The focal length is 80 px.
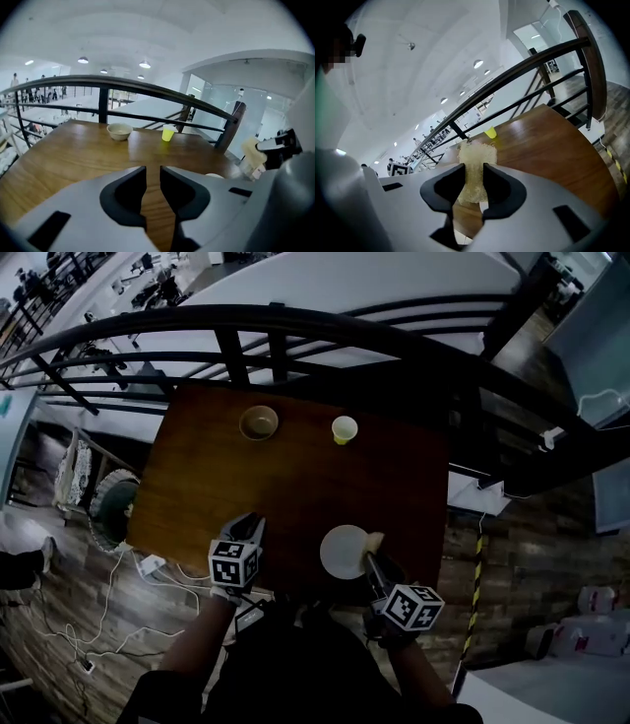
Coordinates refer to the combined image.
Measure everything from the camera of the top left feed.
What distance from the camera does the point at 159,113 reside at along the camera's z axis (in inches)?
89.27

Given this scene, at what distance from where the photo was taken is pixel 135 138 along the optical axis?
40.1 centimetres

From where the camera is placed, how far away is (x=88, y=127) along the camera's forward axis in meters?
0.363

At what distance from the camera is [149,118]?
2.036ft

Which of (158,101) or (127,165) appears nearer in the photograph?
(127,165)

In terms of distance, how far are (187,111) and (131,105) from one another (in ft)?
5.347

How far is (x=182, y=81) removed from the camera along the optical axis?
3.158m

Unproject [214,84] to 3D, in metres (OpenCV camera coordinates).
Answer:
(2.911, -2.099, 3.378)

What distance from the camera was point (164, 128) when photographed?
16.56 inches

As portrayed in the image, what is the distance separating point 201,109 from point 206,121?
3.513 m

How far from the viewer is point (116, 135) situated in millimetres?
310

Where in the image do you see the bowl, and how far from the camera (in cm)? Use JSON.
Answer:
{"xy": [120, 131], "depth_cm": 39.9}

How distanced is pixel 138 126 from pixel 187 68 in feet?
8.836

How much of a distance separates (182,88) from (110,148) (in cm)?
368.5

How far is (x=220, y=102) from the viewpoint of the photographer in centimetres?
310.8

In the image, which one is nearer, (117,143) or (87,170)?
(87,170)

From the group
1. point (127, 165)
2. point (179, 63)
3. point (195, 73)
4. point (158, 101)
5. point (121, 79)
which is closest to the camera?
point (127, 165)

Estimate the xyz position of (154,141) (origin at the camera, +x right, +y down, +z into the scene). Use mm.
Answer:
(-14, 82, 423)
